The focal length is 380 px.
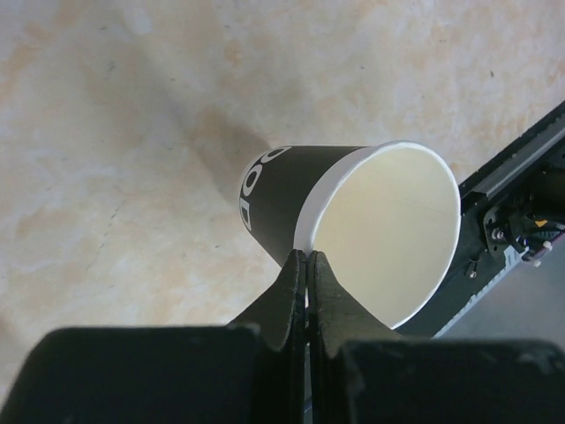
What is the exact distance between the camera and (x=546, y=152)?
42.8 cm

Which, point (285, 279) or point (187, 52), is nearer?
point (285, 279)

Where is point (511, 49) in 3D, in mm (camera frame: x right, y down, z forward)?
(228, -161, 361)

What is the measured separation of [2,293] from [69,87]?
4.86 inches

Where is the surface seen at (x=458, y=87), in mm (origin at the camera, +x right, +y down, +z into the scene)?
(164, -116, 344)

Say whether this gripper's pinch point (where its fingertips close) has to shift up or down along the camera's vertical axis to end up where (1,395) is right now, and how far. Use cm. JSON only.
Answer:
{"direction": "down", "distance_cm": 9.2}

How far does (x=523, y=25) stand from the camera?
359 mm

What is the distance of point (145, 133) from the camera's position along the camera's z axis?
0.237 meters

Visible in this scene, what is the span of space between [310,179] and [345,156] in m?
0.018

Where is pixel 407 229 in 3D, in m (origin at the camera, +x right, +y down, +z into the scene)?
(0.064, 0.009, 0.191)

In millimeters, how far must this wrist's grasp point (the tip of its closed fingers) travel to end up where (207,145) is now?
138

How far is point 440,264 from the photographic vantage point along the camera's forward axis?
18.2cm

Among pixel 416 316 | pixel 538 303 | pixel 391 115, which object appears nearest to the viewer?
pixel 391 115

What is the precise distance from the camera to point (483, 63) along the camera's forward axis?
0.348 metres

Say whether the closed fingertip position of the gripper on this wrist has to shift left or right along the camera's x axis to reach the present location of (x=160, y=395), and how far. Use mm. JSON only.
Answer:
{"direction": "left", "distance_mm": 20}

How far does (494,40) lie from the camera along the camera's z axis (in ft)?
1.139

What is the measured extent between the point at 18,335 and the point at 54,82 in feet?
0.492

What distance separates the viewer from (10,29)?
0.644 ft

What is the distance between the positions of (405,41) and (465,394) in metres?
0.325

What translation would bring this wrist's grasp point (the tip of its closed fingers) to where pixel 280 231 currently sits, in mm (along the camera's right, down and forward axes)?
(-11, -11, 22)

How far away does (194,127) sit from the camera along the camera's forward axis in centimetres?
24.9

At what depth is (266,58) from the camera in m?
0.257

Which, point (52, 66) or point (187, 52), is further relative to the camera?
point (187, 52)

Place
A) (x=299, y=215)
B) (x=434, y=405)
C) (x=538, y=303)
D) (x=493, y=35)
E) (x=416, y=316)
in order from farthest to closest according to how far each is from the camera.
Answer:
1. (x=538, y=303)
2. (x=416, y=316)
3. (x=493, y=35)
4. (x=299, y=215)
5. (x=434, y=405)

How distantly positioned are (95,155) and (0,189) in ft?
0.164

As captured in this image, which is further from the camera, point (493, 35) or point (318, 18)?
point (493, 35)

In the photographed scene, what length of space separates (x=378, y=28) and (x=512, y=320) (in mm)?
432
